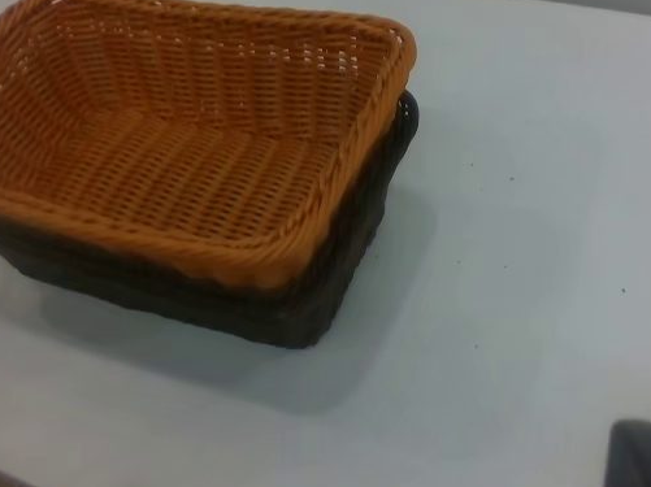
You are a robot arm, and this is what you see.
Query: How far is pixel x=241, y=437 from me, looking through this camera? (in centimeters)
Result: 42.8
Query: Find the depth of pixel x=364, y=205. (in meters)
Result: 0.413
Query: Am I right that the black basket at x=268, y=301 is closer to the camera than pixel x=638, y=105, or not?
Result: yes
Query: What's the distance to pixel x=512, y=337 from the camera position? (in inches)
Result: 17.6
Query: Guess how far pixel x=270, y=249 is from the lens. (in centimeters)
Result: 35.4
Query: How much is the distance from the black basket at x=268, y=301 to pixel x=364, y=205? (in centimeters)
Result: 7.3
